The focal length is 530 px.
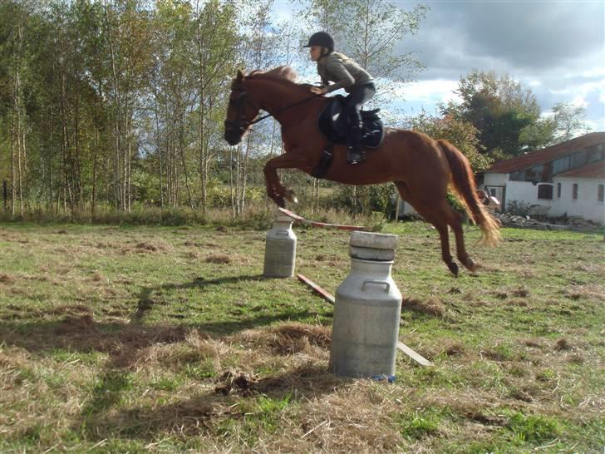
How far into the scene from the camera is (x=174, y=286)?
7.00 meters

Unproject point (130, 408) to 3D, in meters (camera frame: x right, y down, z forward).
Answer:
(-0.99, 1.05, 3.04)

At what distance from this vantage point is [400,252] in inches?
473

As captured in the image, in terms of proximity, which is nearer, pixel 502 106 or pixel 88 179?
pixel 88 179

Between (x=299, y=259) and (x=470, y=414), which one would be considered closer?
(x=470, y=414)

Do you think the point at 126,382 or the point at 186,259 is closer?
the point at 126,382

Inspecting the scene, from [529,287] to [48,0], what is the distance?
1796 cm

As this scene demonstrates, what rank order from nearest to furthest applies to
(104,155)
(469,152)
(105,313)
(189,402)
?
(189,402) < (105,313) < (104,155) < (469,152)

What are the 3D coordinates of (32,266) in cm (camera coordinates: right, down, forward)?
(-398, 58, 780)

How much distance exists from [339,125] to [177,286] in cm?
317

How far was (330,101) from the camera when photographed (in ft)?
18.3

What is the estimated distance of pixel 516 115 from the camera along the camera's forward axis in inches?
1748

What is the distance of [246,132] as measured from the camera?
5.99 m

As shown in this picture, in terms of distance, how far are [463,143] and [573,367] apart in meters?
23.9

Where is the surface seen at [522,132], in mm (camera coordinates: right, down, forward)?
(19071, -8184, 45844)

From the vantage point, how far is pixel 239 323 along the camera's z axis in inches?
210

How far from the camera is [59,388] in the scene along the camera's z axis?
3225mm

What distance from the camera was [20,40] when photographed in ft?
58.9

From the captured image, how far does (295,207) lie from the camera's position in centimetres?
1864

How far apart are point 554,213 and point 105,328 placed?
3398 centimetres

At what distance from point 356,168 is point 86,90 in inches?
628

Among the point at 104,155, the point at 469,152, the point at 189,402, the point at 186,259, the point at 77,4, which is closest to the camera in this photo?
the point at 189,402

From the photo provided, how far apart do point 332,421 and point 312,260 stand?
7.18m
